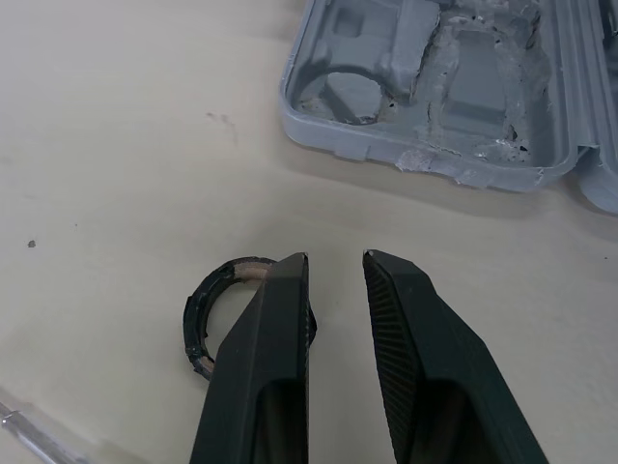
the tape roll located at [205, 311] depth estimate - 13cm
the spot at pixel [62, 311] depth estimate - 13cm
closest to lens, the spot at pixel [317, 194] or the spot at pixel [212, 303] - the spot at pixel [212, 303]
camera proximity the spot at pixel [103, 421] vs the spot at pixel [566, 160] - the spot at pixel [103, 421]
